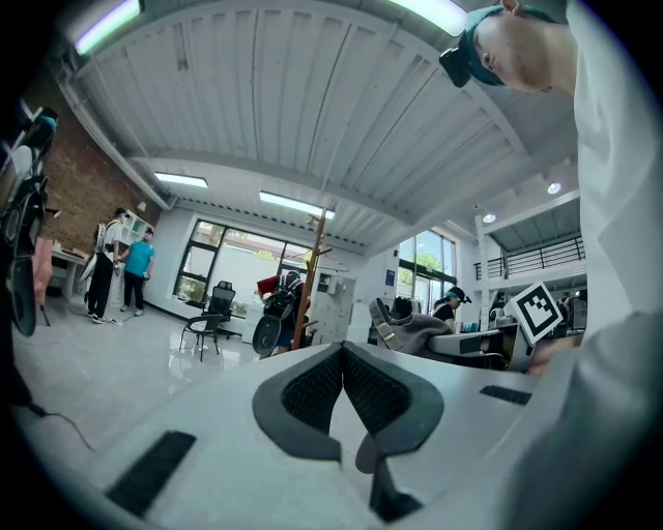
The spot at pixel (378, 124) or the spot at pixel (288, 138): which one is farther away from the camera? spot at pixel (288, 138)
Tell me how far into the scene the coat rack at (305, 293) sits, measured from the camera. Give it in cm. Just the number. 80
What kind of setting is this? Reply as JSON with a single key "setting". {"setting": "large indoor workspace or office"}
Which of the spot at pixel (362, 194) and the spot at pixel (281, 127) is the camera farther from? spot at pixel (362, 194)
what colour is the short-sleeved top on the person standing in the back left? bright blue
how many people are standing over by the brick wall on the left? two
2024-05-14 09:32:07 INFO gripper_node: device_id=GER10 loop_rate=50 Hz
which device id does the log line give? GER10
